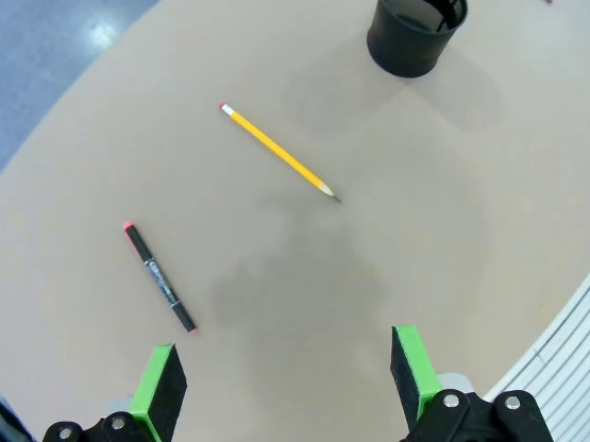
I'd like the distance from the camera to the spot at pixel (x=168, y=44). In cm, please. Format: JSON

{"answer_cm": 40.1}

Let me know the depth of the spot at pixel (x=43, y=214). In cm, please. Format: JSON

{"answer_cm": 39.8}

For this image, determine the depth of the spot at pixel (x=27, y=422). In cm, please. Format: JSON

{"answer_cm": 38.4}

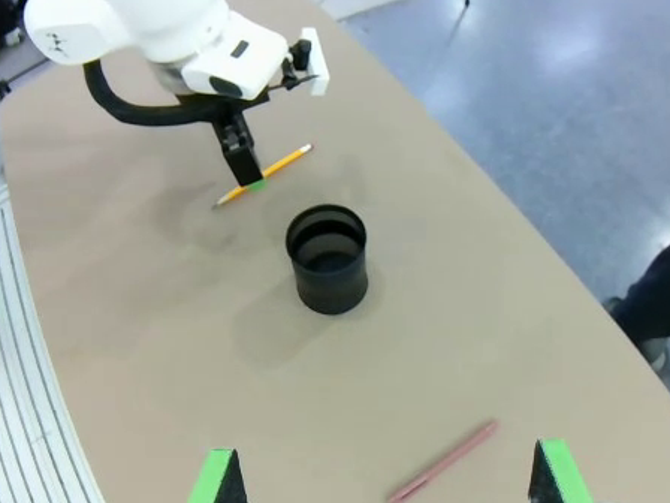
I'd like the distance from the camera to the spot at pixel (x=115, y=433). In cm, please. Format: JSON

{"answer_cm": 55.2}

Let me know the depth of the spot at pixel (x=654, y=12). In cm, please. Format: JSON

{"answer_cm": 239.4}

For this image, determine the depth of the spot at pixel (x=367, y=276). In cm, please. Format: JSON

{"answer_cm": 59.3}

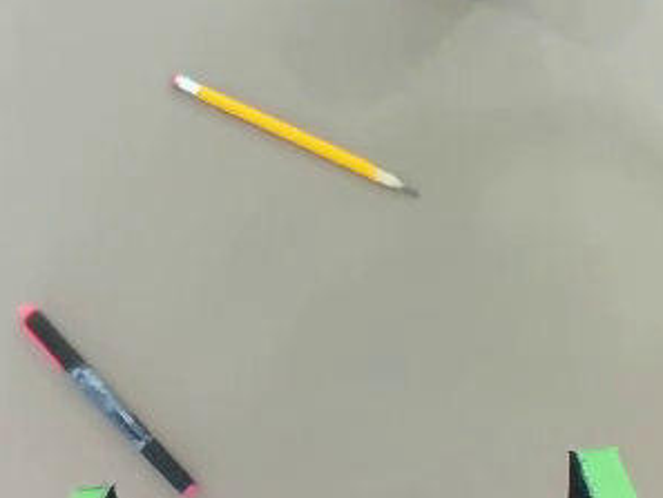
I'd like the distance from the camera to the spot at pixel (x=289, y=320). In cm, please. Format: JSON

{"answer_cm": 42.4}

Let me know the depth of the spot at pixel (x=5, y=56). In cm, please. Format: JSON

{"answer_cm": 48.5}

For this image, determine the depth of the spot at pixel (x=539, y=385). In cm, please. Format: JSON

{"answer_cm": 41.0}

